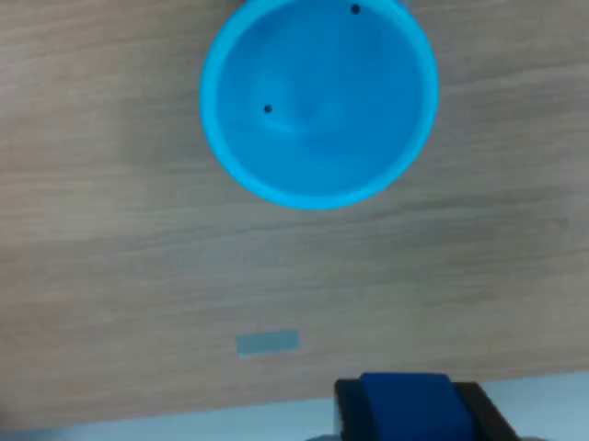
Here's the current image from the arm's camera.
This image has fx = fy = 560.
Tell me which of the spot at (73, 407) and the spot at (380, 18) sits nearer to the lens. The spot at (380, 18)
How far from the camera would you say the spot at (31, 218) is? 13.6 in
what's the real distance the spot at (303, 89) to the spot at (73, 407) 12.1 in
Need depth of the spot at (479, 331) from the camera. 16.2 in
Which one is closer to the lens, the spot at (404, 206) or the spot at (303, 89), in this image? The spot at (303, 89)
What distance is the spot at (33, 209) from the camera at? 13.5 in
